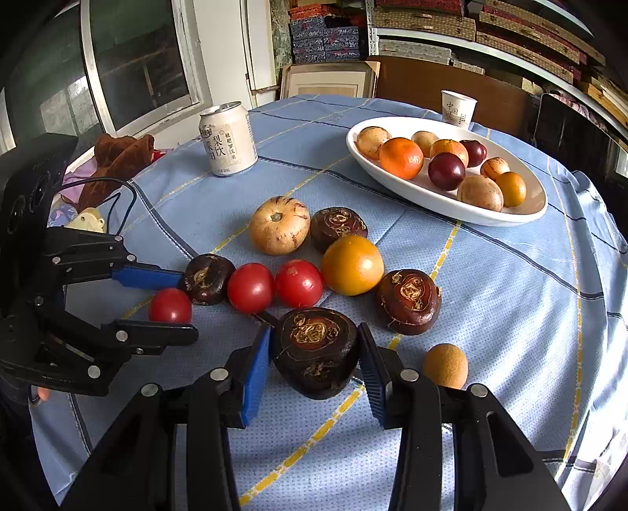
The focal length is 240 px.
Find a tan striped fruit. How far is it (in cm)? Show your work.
Position in the image: (280, 225)
Edge pixels: (249, 226), (310, 226)
Apparent size = 310 - 249 = 61 px
True size ~ 4.5 cm
Depth = focal length * true size / apparent size = 240 * 4.5 / 61 = 17.7 cm
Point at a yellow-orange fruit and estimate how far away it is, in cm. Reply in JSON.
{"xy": [352, 265], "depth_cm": 13.5}
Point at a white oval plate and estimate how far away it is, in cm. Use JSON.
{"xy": [431, 196], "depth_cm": 16.6}
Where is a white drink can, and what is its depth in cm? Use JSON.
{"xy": [227, 137], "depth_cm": 24.1}
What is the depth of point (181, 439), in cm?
8.8
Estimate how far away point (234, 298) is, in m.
0.139
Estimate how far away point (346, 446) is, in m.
0.096
